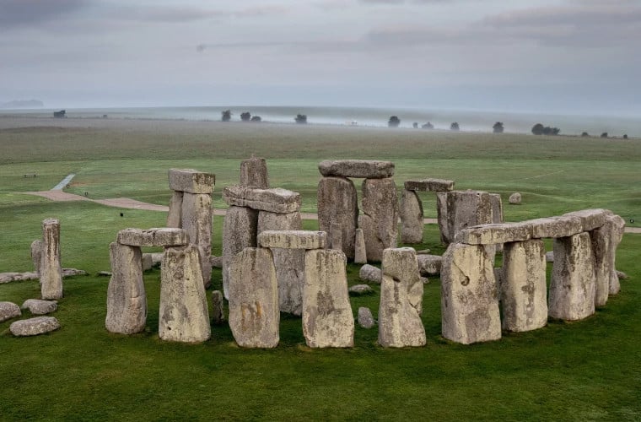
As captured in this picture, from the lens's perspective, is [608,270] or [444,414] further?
[608,270]

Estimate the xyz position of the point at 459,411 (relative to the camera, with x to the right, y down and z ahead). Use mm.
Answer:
(2151, 3106, 12094)

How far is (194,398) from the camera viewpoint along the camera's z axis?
1265cm

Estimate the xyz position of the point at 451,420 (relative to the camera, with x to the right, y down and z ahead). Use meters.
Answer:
(1.99, 3.17, 11.81)

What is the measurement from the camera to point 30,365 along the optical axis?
14.2 m

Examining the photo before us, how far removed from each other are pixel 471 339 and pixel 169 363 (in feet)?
18.7

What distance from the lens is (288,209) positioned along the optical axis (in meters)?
17.4

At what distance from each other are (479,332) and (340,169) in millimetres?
9015

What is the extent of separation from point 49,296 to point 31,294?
886mm

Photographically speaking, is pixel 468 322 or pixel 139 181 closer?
pixel 468 322

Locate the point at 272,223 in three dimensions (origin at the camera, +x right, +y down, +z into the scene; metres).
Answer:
(-1.08, 0.28, 17.66)

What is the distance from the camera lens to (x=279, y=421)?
38.8 ft

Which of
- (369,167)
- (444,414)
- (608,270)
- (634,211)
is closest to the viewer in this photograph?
(444,414)

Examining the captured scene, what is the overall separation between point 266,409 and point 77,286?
931 centimetres

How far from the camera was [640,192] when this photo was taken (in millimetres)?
38781

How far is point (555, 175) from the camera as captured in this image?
52.2m

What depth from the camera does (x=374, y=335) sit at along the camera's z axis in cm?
1562

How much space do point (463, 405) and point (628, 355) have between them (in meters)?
4.05

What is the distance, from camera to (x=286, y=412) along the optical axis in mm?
12125

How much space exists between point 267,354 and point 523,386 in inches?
182

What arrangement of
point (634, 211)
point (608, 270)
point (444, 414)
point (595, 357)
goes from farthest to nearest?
point (634, 211) → point (608, 270) → point (595, 357) → point (444, 414)

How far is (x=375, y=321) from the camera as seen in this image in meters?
16.5

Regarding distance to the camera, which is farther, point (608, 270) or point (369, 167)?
point (369, 167)
